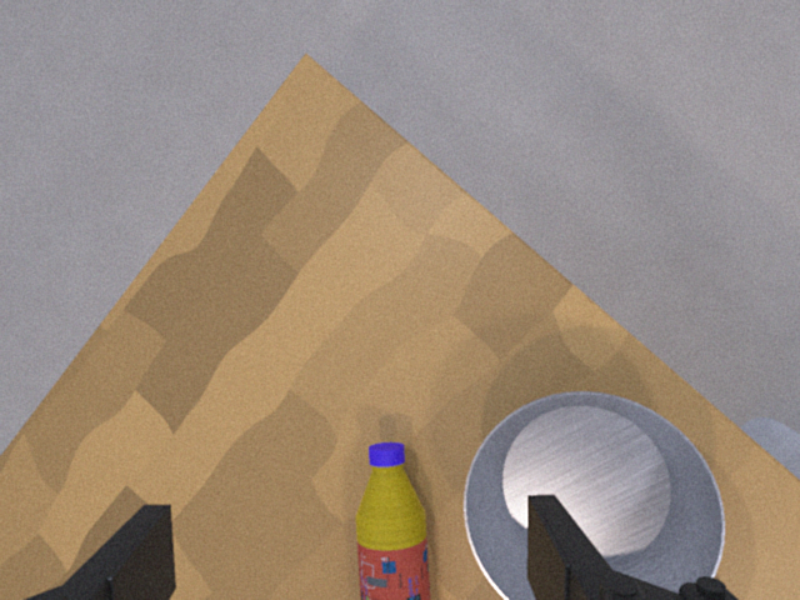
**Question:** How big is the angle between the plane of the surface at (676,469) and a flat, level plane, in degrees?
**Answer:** 67

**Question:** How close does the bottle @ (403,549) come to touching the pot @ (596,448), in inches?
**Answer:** 2.0

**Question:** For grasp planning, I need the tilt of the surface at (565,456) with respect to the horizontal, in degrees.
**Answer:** 0

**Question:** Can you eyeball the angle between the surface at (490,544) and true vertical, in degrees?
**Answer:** 15

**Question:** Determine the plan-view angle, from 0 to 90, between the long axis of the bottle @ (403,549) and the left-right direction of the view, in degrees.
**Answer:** 86

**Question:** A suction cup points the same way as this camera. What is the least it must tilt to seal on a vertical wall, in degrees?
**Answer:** 75

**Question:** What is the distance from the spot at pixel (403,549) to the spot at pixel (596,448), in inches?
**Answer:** 6.9

